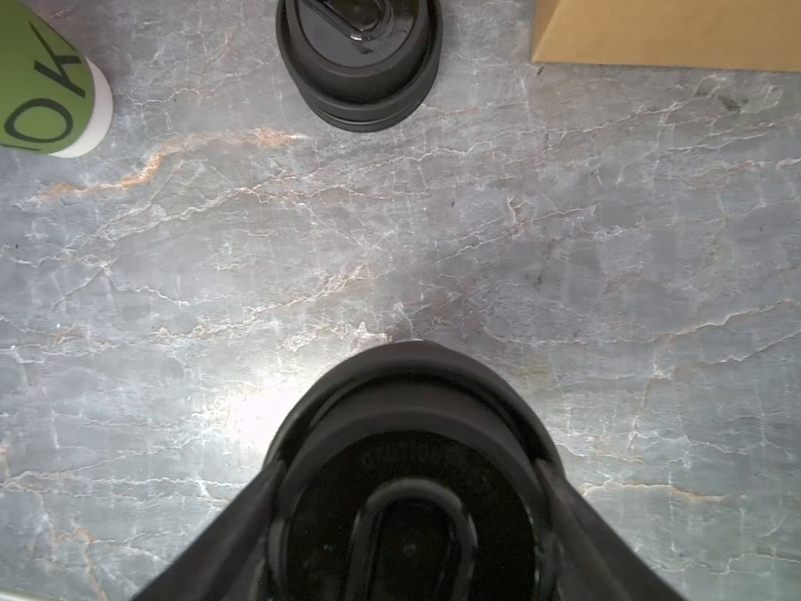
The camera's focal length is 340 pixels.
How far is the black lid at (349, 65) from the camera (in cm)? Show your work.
Physical size ≈ 8.0 cm
Opposite edges: (286, 65), (437, 65)
Size in the image = 437 - 286 = 151 px
Distance = focal length · physical size / size in the image = 340 · 8.0 / 151 = 18.0 cm
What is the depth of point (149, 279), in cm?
21.2
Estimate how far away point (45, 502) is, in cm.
21.8
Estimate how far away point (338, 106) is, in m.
0.178
